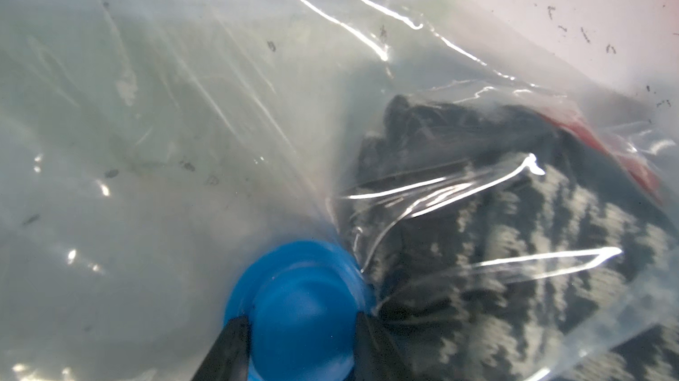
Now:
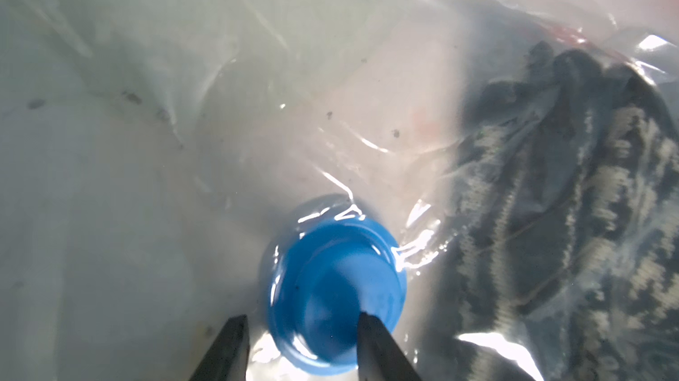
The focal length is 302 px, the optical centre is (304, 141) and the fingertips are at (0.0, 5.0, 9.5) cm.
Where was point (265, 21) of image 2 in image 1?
[302, 95]
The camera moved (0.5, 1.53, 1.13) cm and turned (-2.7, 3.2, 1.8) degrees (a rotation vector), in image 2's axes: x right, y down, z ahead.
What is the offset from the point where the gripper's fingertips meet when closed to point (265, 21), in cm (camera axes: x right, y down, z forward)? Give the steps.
Match in image 1: (302, 95)
Lens distortion: small
With the camera's turn undone = (302, 95) rotated by (2.7, -3.2, -1.8) degrees = (283, 81)
Parallax in y = 81 - 21 = 60 px
Pixels from centre = 81 - 141 = -60 px
Depth = (focal length * move down - pixels from centre * move ahead) / parallax = (302 * 1.53 - (-60) * 1.13) / 60 = (462.06 - (-67.8)) / 60 = 529.86 / 60 = 8.8 cm
Right of the camera ≈ -1.2 cm
Down from the camera ≈ -3.3 cm
Offset = (right, down, depth) - fingertips = (-1.2, -3.3, 8.8) - (0.0, 5.0, 9.5) = (-1.2, -8.3, -0.7) cm
Between the fingers? no
